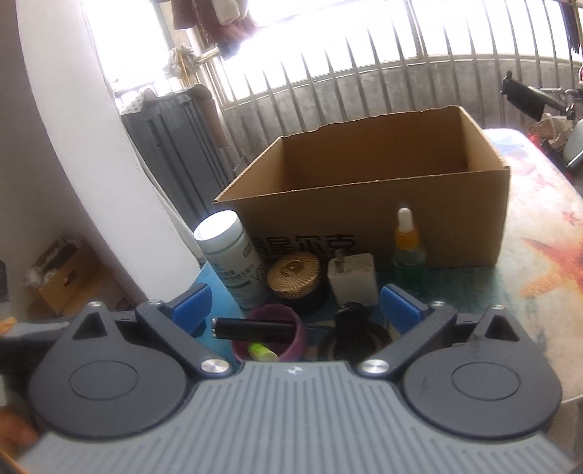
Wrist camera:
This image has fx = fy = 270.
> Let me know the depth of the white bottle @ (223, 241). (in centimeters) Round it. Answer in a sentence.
The range from the camera to the white bottle @ (223, 241) is 26 cm.
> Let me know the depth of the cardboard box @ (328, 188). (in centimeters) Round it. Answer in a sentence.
The range from the camera to the cardboard box @ (328, 188) is 24 cm.
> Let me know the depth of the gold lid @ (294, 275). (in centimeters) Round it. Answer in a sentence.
The range from the camera to the gold lid @ (294, 275) is 27 cm.
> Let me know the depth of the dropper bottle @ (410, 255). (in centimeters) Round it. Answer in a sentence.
The range from the camera to the dropper bottle @ (410, 255) is 22 cm.
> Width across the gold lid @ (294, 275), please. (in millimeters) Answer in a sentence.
The gold lid @ (294, 275) has a width of 55 mm.
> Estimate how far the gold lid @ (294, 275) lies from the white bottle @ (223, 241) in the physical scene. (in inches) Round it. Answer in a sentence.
The Euclidean distance from the white bottle @ (223, 241) to the gold lid @ (294, 275) measures 3 in.
